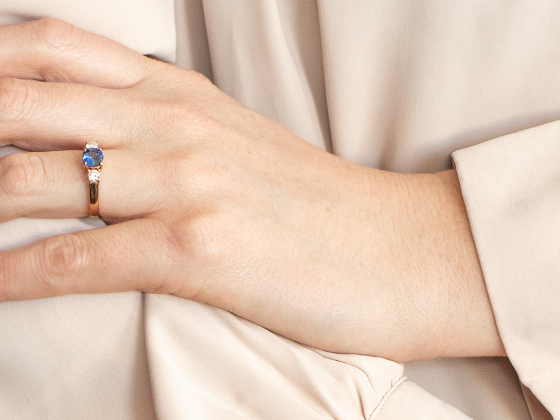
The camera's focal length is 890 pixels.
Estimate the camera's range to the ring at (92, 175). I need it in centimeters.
22.4 cm
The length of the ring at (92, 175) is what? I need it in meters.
0.019 m
